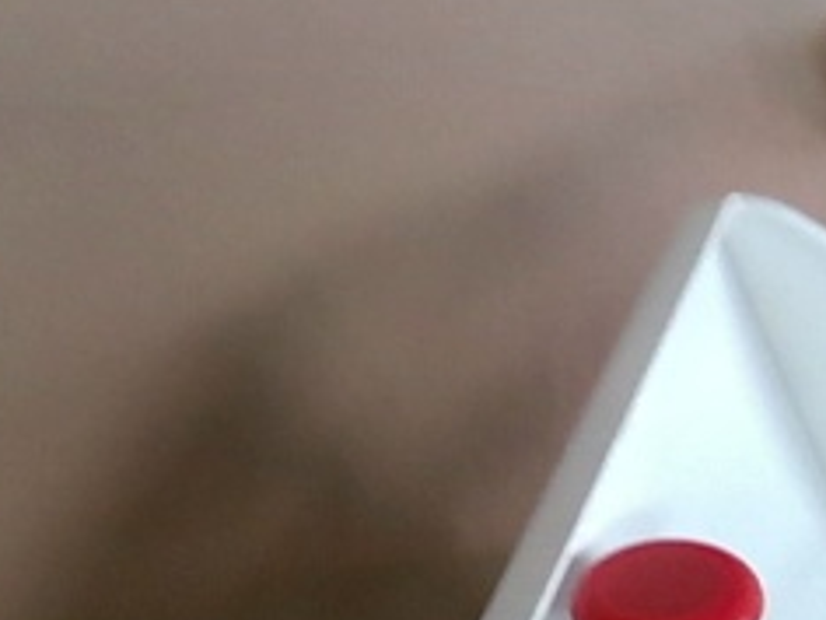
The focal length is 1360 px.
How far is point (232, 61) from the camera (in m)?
0.406
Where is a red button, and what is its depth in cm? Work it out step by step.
Pixel: (663, 607)
Edges: (572, 607), (761, 607)
Size in the image = 761 - 572 = 189 px
True size: about 4.0 cm
Depth = focal length * true size / size in the image = 1360 * 4.0 / 189 = 28.8 cm
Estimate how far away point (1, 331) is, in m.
0.349
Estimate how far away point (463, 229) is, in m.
0.500
